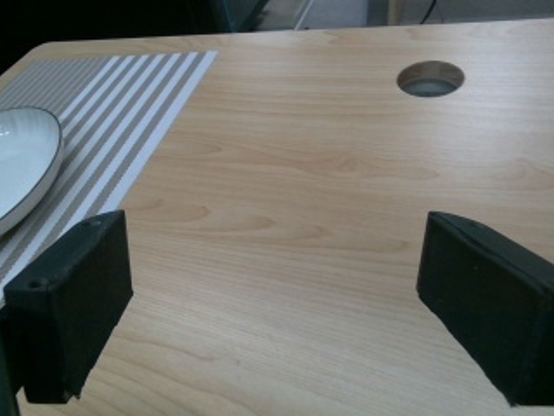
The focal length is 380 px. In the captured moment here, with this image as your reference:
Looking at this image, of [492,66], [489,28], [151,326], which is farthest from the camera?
[489,28]

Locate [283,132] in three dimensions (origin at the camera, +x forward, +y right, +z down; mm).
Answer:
(305, 4, -61)

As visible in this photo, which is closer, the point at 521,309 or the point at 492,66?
the point at 521,309

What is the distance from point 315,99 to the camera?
323 millimetres

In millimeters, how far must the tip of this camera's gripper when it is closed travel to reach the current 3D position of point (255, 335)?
112

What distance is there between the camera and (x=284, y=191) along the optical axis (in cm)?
26.7

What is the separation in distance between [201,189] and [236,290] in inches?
3.59

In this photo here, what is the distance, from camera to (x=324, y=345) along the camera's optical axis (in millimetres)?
198

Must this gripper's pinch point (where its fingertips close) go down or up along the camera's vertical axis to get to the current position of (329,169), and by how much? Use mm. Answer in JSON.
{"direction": "up", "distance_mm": 36}

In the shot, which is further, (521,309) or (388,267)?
(388,267)

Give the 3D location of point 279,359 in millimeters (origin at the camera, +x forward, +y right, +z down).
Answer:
(196, 1, 79)

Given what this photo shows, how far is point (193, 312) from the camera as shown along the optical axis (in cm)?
22.0

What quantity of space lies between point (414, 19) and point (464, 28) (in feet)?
4.087

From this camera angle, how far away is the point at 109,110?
37.6cm

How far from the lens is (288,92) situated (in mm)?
337

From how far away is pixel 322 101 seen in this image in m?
0.321

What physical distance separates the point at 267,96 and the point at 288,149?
76 millimetres

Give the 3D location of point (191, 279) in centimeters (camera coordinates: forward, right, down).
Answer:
(23.4, -5.5, 4.6)

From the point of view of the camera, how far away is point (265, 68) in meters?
0.368

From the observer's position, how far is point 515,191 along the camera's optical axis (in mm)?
237

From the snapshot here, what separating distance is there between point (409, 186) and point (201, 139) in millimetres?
170

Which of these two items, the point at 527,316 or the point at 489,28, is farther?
the point at 489,28

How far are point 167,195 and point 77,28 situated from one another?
995mm

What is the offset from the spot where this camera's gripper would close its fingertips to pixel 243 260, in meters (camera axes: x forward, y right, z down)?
(0.124, -0.020, 0.025)

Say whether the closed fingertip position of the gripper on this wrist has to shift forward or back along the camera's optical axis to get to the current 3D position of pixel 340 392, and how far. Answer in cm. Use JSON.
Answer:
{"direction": "forward", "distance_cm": 7.0}

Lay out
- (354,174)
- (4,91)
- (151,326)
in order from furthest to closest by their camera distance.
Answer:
(4,91), (354,174), (151,326)

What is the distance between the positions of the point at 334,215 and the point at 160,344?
13.3 centimetres
